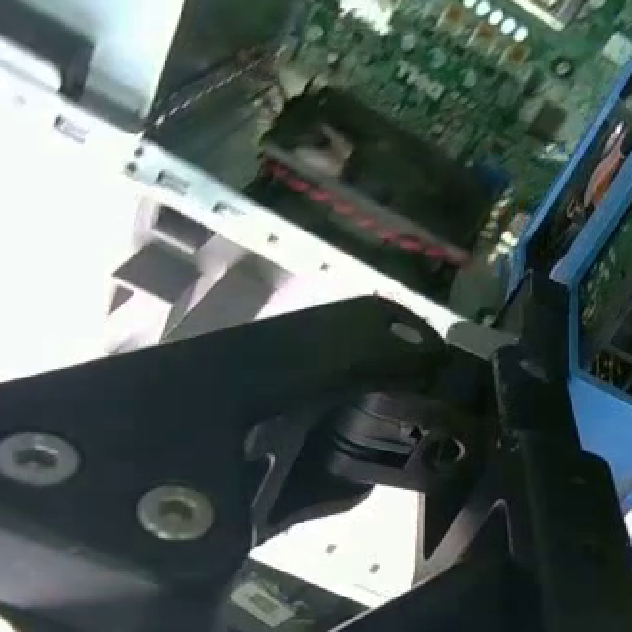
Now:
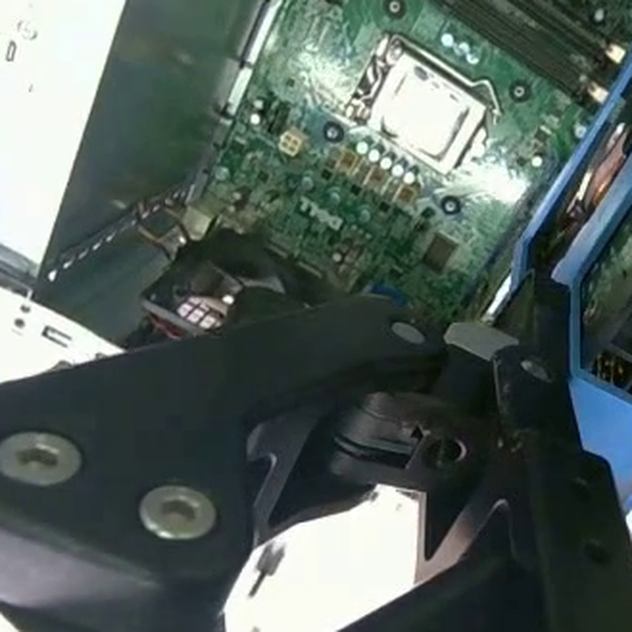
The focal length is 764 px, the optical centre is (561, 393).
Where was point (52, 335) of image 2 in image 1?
[168, 181]
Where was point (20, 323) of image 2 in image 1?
[132, 168]
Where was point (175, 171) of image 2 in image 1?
[264, 30]
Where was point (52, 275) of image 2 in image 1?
[160, 121]
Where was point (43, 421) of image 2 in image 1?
on the gripper
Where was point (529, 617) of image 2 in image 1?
on the gripper
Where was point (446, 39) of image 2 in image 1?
out of view
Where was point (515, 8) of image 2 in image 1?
out of view
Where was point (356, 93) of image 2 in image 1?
out of view
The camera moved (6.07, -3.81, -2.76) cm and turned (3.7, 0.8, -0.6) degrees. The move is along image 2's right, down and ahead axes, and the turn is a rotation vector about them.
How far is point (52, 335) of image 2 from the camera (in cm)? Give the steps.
In image 1: (168, 181)
Lens distortion: too large to triangulate
Depth ≈ 31.3 cm
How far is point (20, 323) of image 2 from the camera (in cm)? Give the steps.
In image 1: (132, 168)
Lens distortion: too large to triangulate
Depth ≈ 31.1 cm
